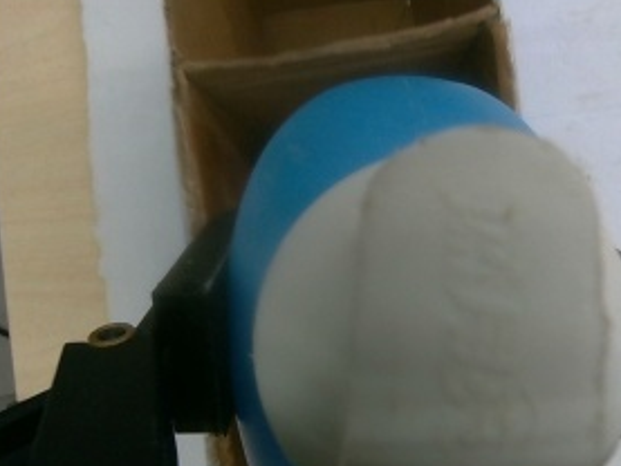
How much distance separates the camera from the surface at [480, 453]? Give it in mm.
I'd estimate 55 mm.
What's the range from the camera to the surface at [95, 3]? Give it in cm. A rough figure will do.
About 34 cm from the camera.
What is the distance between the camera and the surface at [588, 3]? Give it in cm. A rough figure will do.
Approximately 29 cm.
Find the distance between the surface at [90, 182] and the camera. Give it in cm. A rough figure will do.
That's 34 cm.
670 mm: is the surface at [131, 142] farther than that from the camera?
nope
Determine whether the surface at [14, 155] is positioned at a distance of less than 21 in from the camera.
yep
